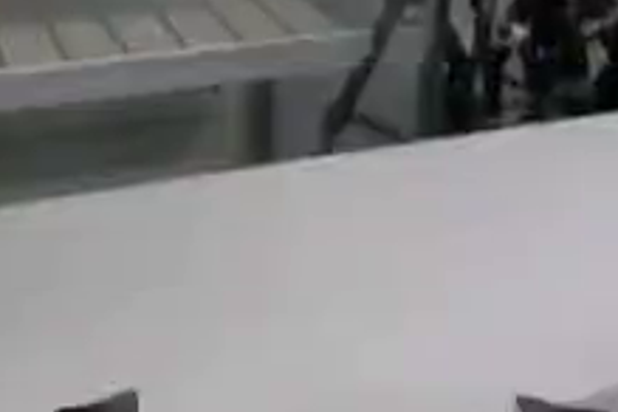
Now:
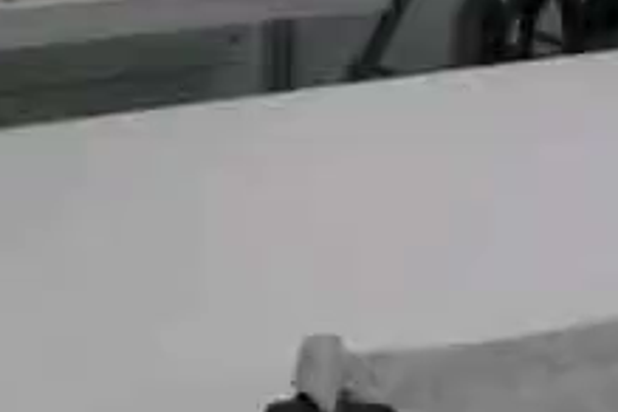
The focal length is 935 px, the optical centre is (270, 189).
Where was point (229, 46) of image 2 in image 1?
[212, 97]
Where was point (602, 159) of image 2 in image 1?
[539, 226]
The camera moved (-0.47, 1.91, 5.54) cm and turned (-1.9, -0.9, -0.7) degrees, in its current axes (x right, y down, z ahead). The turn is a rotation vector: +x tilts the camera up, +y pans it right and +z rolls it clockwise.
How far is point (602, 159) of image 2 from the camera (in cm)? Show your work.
Same point in image 1: (539, 226)
Lens distortion: small
Without the rotation = (539, 226) rotated by (1.9, 0.9, 0.7) degrees = (554, 198)
Shift in x = 554 - 602 = -48 px
Pixels from centre = 554 - 270 = 284 px
Depth = (focal length × move right - pixels from centre × move ahead) / shift = (935 × (-0.47) - 284 × 5.54) / (-48) = (-439.45 - 1573.36) / (-48) = -2012.81 / (-48) = 41.9 cm
